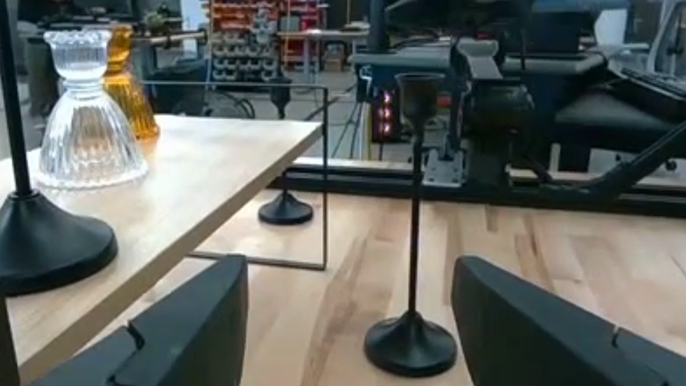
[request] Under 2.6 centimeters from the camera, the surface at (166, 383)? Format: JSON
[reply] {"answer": false}
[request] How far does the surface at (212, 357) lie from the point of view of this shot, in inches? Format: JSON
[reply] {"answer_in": 3.1}
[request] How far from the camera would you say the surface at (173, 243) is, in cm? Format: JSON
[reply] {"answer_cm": 27.7}
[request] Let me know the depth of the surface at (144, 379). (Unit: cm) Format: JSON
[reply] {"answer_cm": 6.0}
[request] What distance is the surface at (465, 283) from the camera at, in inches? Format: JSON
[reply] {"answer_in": 4.0}
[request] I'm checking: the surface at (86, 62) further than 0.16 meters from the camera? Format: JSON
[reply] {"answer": true}
